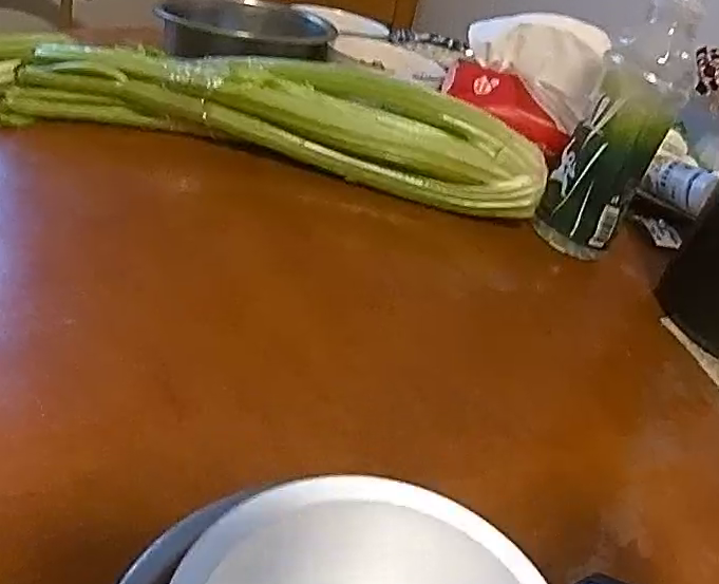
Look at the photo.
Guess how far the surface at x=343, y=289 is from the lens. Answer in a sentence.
Seen from the camera, the surface at x=343, y=289 lies at a depth of 35.4cm.
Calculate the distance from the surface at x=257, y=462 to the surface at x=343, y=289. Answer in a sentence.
Taking depth into account, the surface at x=257, y=462 and the surface at x=343, y=289 are 13.3cm apart.
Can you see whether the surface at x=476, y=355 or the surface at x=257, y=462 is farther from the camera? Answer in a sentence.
In terms of distance to the camera, between the surface at x=476, y=355 and the surface at x=257, y=462 the larger belongs to the surface at x=476, y=355.
